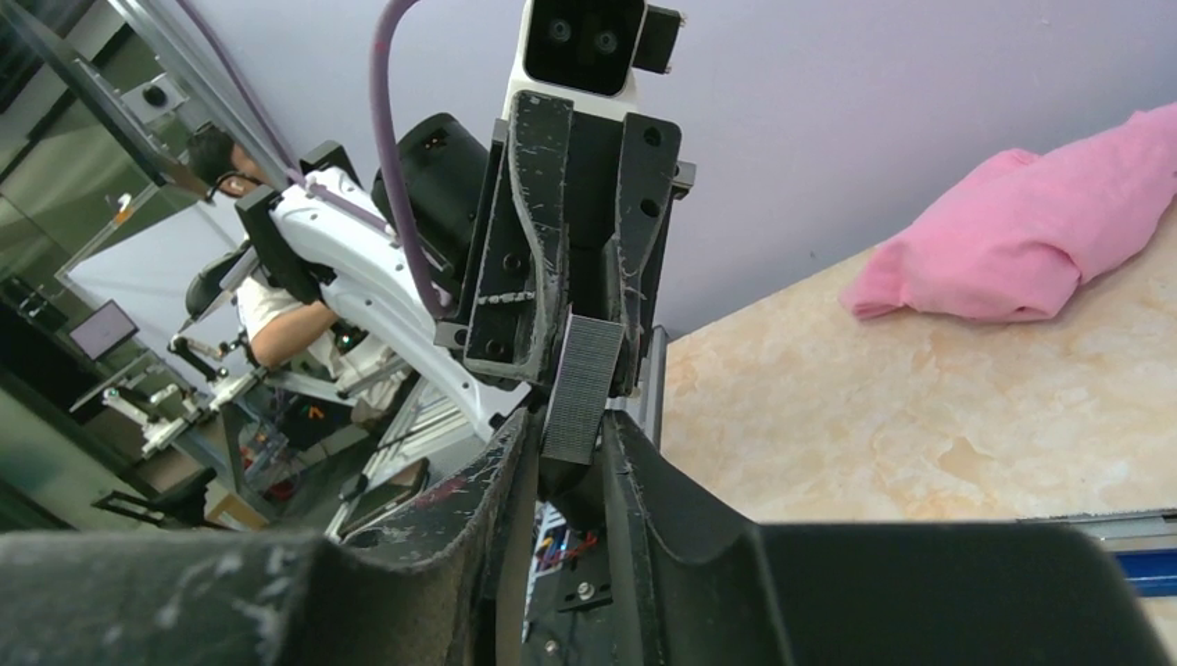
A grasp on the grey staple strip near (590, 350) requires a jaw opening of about 0.5 inches.
